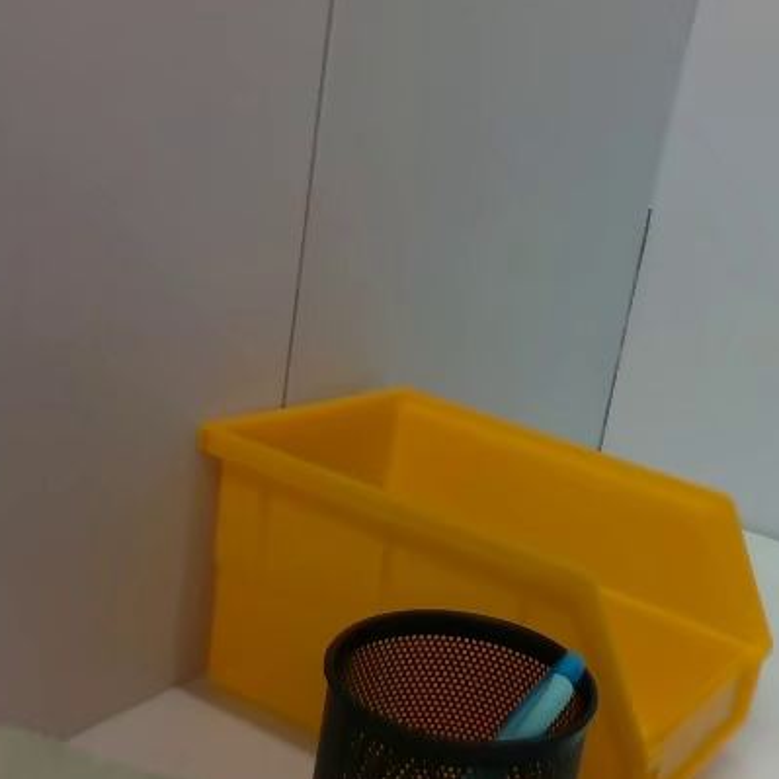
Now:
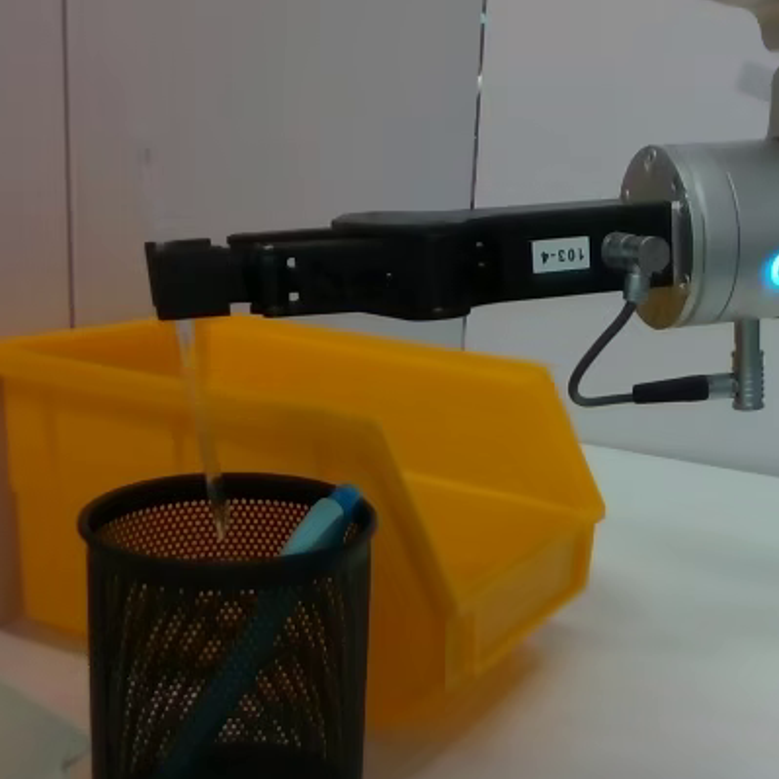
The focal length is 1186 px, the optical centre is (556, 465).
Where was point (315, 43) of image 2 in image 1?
[526, 127]
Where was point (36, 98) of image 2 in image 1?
[283, 194]
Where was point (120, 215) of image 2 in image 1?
[338, 299]
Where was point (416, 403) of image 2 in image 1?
[596, 510]
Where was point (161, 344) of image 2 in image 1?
[358, 422]
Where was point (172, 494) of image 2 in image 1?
[396, 629]
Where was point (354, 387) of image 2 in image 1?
[536, 485]
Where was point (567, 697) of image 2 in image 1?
out of view
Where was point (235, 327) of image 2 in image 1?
[426, 408]
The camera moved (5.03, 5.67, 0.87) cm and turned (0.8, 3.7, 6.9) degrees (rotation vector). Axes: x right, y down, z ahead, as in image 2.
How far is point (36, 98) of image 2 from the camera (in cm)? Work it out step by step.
Same point in image 1: (283, 194)
Lens distortion: small
Without the rotation = (283, 194) rotated by (-0.8, -3.7, -6.9) degrees = (172, 246)
Parallax in y = 246 - 98 = 148 px
Pixels from centre = 246 - 465 = -219 px
Depth = (focal length * move down - pixels from centre * move ahead) / parallax = (1186 * 5.67 - (-219) * 0.87) / 148 = (6724.62 - (-190.53)) / 148 = 6915.15 / 148 = 46.7 cm
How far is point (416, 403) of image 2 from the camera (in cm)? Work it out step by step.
Same point in image 1: (596, 510)
Lens distortion: small
Without the rotation = (596, 510) rotated by (-0.8, -3.7, -6.9) degrees = (526, 526)
Parallax in y = 526 - 403 = 123 px
Pixels from centre = 526 - 465 = 61 px
Depth = (focal length * move down - pixels from centre * move ahead) / parallax = (1186 * 5.67 - 61 * 0.87) / 123 = (6724.62 - 53.07) / 123 = 6671.55 / 123 = 54.2 cm
